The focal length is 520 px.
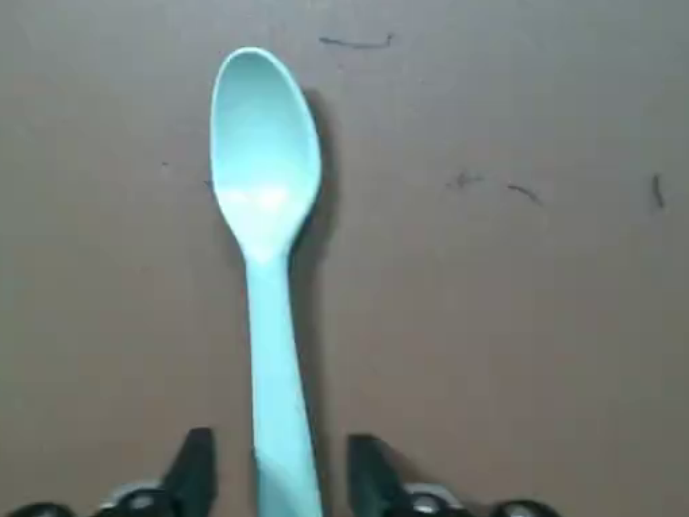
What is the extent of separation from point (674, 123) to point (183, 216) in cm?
13.4

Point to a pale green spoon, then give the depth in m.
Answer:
(268, 282), 0.142 m

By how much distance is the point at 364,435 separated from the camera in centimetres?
14.3

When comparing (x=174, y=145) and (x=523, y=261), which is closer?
(x=523, y=261)

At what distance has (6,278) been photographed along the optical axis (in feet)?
0.656

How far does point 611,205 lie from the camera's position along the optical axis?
0.123m

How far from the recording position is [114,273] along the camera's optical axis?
179mm

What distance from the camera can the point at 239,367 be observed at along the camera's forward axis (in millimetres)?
164

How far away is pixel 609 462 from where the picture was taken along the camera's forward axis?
0.128 meters

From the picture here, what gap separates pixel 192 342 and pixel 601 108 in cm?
13.4

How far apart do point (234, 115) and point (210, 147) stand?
2.0 centimetres

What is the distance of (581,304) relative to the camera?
127 millimetres

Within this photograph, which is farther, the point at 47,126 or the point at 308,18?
the point at 47,126

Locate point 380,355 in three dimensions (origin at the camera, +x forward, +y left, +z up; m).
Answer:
(0.147, -0.010, -0.027)

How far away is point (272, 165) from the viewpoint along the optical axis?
0.145m

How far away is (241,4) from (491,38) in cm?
7.2

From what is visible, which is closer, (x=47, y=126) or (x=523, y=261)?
(x=523, y=261)

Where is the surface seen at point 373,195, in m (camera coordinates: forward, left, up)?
(0.143, -0.008, 0.017)
